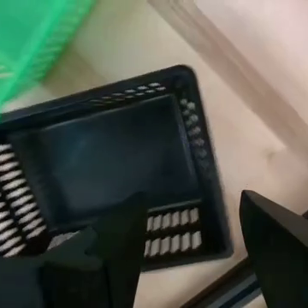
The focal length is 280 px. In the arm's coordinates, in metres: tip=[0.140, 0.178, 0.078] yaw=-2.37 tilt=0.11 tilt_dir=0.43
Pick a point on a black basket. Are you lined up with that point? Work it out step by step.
Black basket: pixel (84, 171)
Where the gripper would land: (195, 129)
Gap right in the picture: about -0.094 m
Gap up in the picture: about -0.037 m
Picture right, in the arm's axes = (cos(yaw), sin(yaw)) = (cos(-2.37), sin(-2.37)) = (-0.717, -0.697)
Picture up, in the arm's axes = (-sin(yaw), cos(yaw)) = (0.697, -0.717)
Move = gap right * picture right + gap up * picture up = -0.094 * (-0.717, -0.697) + (-0.037) * (0.697, -0.717) = (0.042, 0.092) m
New position = tip + move = (0.140, 0.178) + (0.042, 0.092) = (0.182, 0.270) m
Distance to move = sqrt(0.042^2 + 0.092^2) = 0.101 m
Lined up (within 0.02 m)? 0.101 >= 0.02, so no
